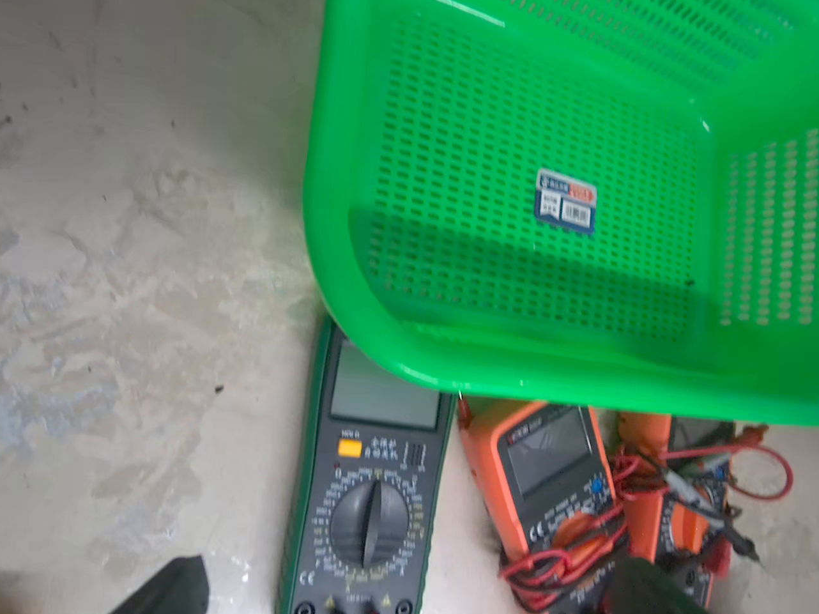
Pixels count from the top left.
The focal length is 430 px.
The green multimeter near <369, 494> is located 0.139 m from the end effector's fingertips.
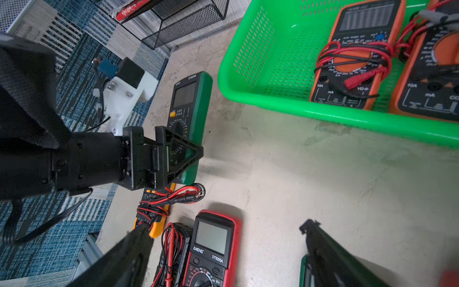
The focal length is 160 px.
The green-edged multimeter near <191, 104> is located 0.187 m from the end effector's fingertips.
